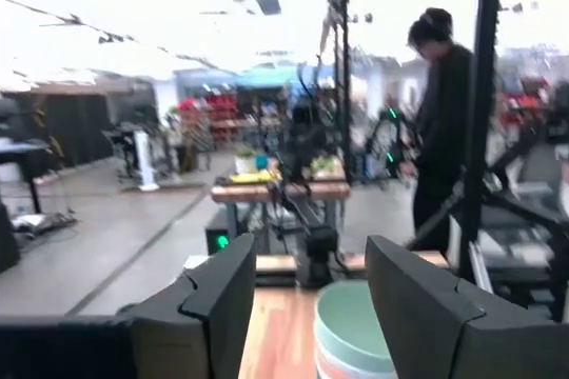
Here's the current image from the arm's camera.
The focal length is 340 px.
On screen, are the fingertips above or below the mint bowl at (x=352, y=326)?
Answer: Above
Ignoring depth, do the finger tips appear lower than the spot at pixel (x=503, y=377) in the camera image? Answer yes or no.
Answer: No
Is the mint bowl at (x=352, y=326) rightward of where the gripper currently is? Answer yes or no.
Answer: Yes
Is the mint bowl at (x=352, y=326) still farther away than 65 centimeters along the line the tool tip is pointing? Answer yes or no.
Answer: No
